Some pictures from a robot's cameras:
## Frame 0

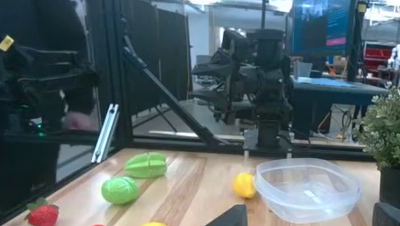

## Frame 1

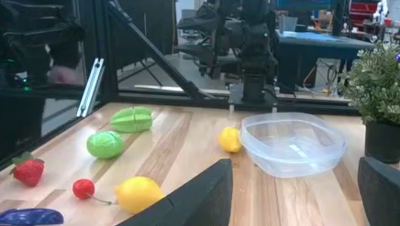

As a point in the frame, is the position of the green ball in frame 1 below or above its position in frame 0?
Above
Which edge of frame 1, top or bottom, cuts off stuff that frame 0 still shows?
Top
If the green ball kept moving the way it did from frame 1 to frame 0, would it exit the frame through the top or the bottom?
The bottom
